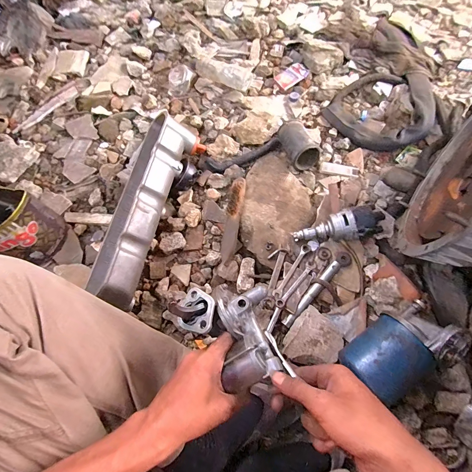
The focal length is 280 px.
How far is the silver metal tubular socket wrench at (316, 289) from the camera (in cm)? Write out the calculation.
Edges: (349, 254), (282, 323)
Physical span parallel to the image plane ≈ 21.2 cm
Span in the image = √((349 − 282)² + (323 − 254)²) = 96 px
Depth = focal length × physical span / span in the image = 280 × 21.2 / 96 = 61.8 cm
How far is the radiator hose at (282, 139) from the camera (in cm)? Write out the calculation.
Edges: (201, 159), (319, 154)
Physical span parallel to the image plane ≈ 32.7 cm
Span in the image = √((319 − 201)² + (159 − 154)²) = 118 px
Depth = focal length × physical span / span in the image = 280 × 32.7 / 118 = 77.6 cm
